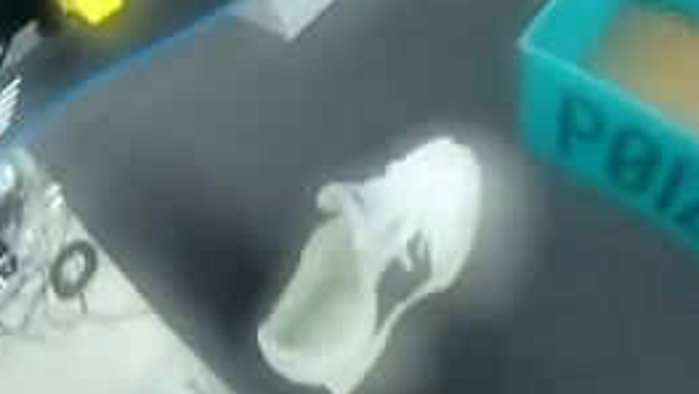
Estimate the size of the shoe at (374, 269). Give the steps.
True size ≈ 26.3 cm
Edges: (322, 386), (431, 143)
Apparent size = √((431 - 322)² + (386 - 143)²) = 266 px
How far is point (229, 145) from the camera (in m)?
0.70
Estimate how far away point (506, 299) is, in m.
0.54
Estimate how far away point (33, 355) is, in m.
1.57
